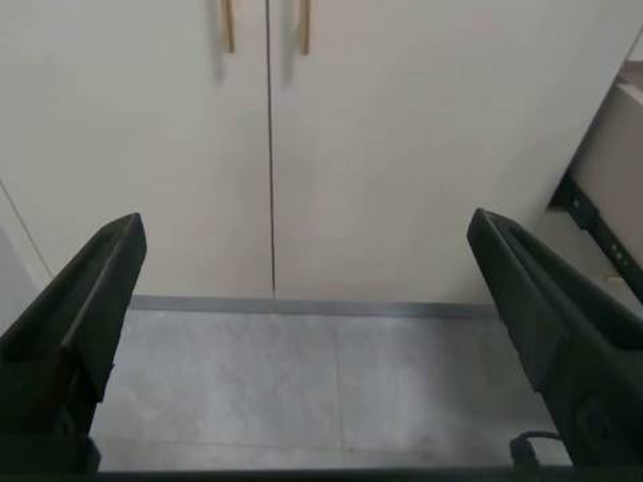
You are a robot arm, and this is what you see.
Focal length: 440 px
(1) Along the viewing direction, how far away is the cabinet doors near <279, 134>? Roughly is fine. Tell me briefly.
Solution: Roughly 52 centimetres from the viewpoint.
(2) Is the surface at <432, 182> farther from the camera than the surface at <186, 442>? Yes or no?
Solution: no
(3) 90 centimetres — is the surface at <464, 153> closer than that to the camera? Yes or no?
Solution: yes
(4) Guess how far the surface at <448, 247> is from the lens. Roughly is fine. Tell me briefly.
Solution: Approximately 65 centimetres.
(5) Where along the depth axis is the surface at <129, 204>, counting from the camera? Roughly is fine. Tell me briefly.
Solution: The camera is 58 centimetres from the surface at <129, 204>.
